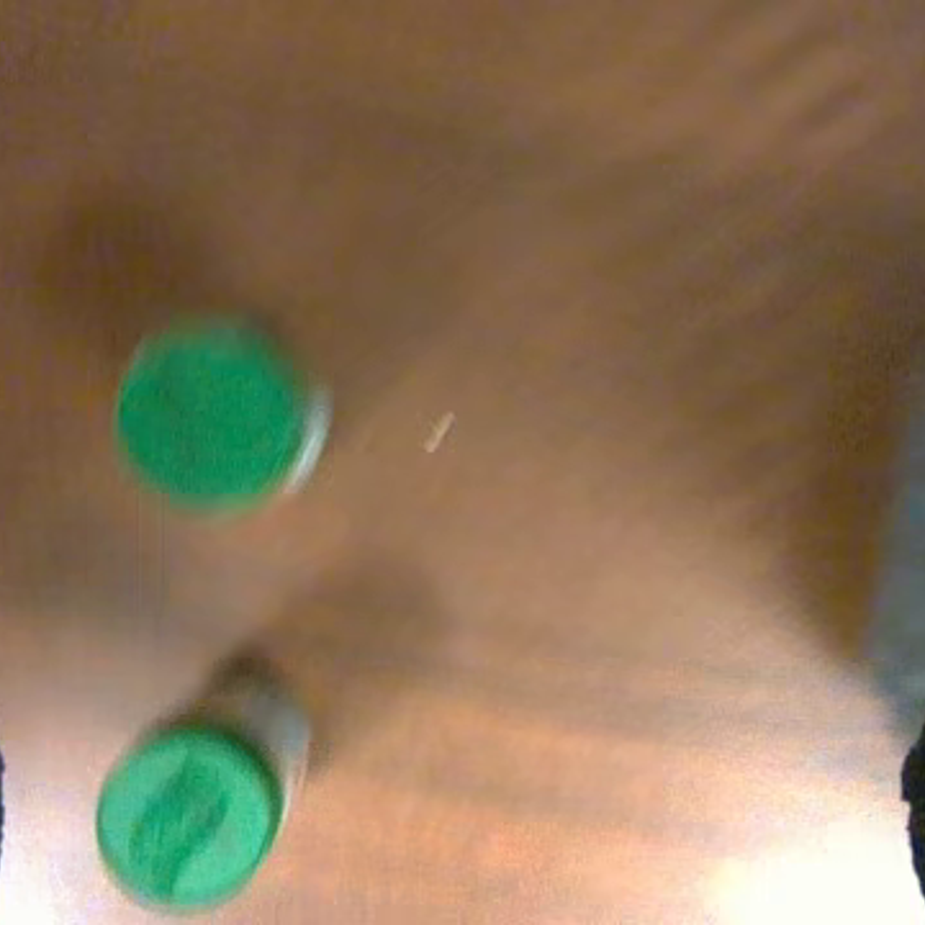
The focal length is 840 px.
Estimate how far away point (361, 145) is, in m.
0.399
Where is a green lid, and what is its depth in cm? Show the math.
Position in the image: (193, 792)
Endpoints: (122, 883), (255, 750)
Apparent span = sqrt((255 - 122)^2 + (883 - 750)^2) = 188 px
True span: about 6.8 cm
Distance = focal length * true span / apparent span = 840 * 6.8 / 188 = 30.4 cm
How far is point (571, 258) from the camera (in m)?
0.402
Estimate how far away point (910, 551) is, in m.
0.405
